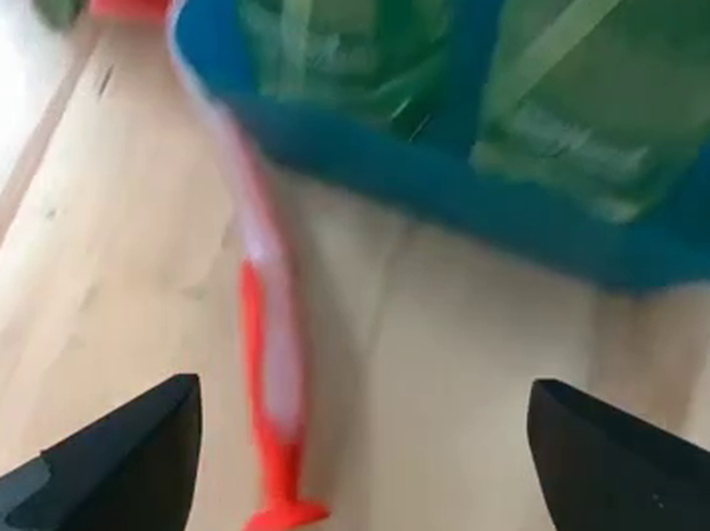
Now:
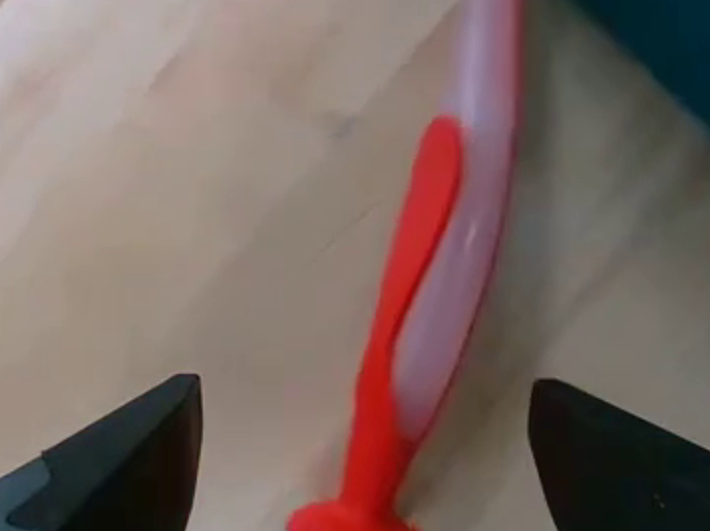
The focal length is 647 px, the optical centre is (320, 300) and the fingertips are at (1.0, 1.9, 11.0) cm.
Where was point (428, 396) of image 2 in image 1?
[291, 412]
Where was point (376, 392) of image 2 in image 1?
[262, 422]
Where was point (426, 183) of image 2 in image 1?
[247, 298]
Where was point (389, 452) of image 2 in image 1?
[280, 454]
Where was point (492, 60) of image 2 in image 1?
[258, 221]
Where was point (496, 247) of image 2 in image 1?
[296, 315]
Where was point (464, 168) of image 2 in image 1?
[263, 281]
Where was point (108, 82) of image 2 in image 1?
[54, 318]
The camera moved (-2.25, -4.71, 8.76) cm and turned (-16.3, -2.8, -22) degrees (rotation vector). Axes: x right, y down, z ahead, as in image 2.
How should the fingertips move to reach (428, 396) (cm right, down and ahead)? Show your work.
Match in image 1: (291, 412)
Lens distortion: small
With the camera's turn undone = (291, 412) rotated by (16.3, 2.8, 22) degrees = (318, 218)
Disparity in y = 218 - 396 = -178 px
Pixels from centre = 218 - 300 = -82 px
Depth = (focal length · move down - pixels from centre · move ahead) / disparity = (647 · (-4.71) - (-82) · 8.76) / (-178) = (-3047.37 - (-718.32)) / (-178) = -2329.05 / (-178) = 13.1 cm
Right of the camera = (x - centre x) · depth / focal length = (428 - 320) · 13.1 / 647 = 2.2 cm
Down from the camera = (y - centre y) · depth / focal length = (396 - 300) · 13.1 / 647 = 1.9 cm
From the fingertips = (right, down, depth) - fingertips = (2.2, 1.9, 13.1) - (1.0, 1.9, 11.0) = (1.2, 0.0, 2.1) cm
Would closing now pinch that exact spot? no
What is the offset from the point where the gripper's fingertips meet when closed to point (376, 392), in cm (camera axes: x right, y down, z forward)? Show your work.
Match in image 1: (262, 422)
Lens distortion: small
With the camera's turn undone = (262, 422) rotated by (16.3, 2.8, 22) degrees = (287, 216)
Disparity in y = 216 - 392 = -176 px
Pixels from centre = 216 - 300 = -84 px
Depth = (focal length · move down - pixels from centre · move ahead) / disparity = (647 · (-4.71) - (-84) · 8.76) / (-176) = (-3047.37 - (-735.84)) / (-176) = -2311.53 / (-176) = 13.1 cm
Right of the camera = (x - centre x) · depth / focal length = (376 - 320) · 13.1 / 647 = 1.1 cm
Down from the camera = (y - centre y) · depth / focal length = (392 - 300) · 13.1 / 647 = 1.9 cm
From the fingertips = (right, down, depth) - fingertips = (1.1, 1.9, 13.1) - (1.0, 1.9, 11.0) = (0.1, 0.0, 2.1) cm
Would closing now pinch that exact spot? no
